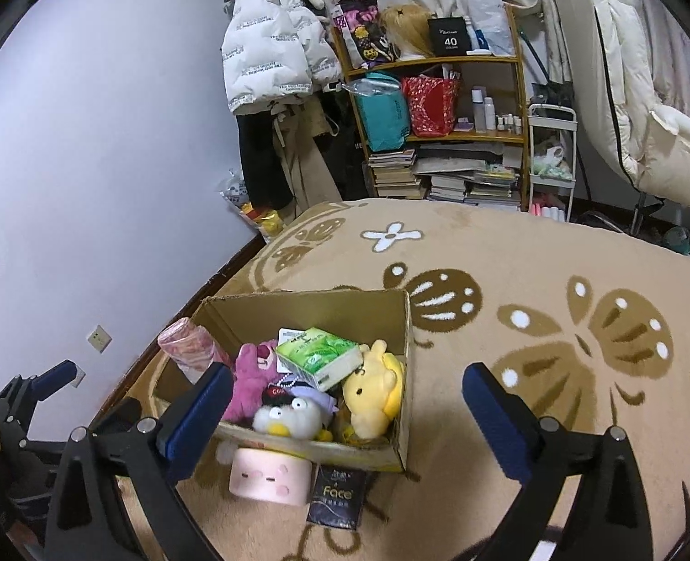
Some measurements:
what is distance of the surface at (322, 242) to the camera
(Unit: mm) 554 mm
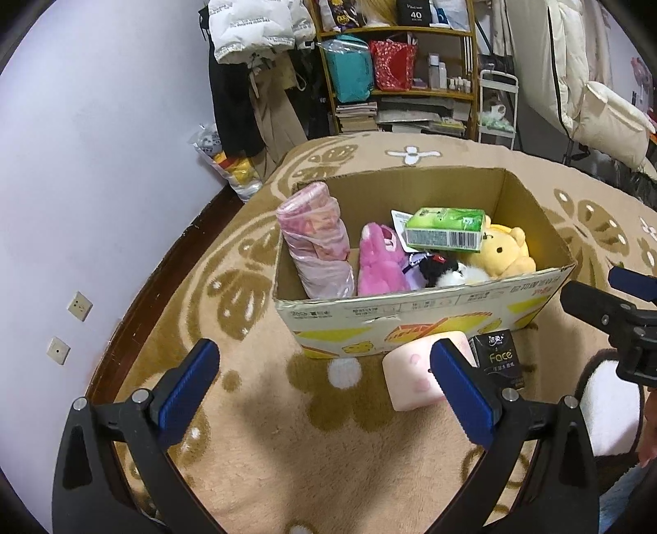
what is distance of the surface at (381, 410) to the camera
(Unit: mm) 193 mm
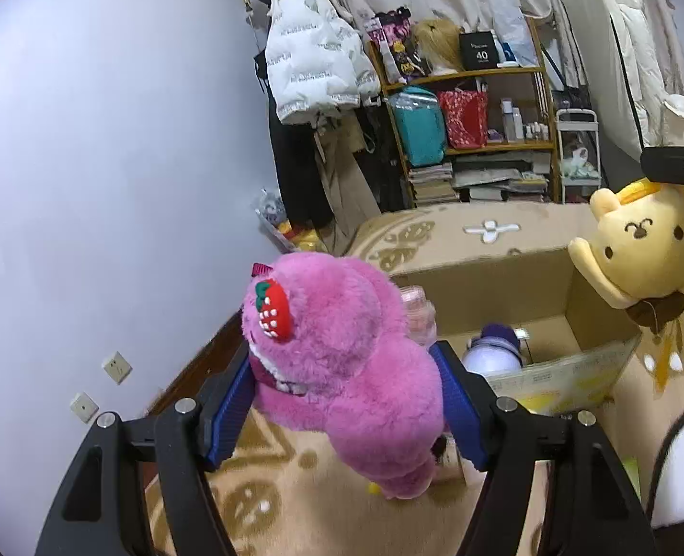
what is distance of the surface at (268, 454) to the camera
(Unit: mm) 294 mm
